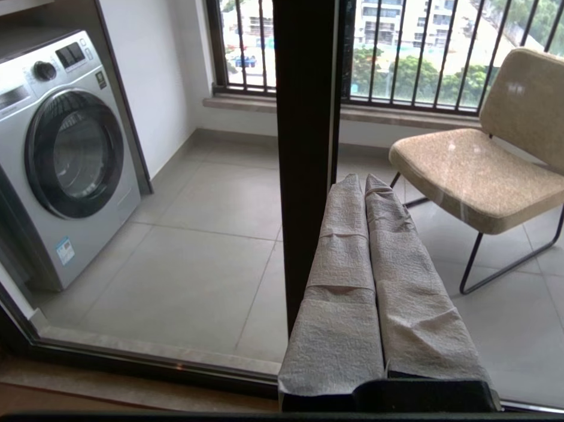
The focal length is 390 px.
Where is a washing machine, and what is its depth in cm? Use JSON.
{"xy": [26, 82], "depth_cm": 117.1}
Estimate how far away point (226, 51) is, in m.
2.144
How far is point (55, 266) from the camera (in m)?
1.371
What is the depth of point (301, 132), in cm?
62.9
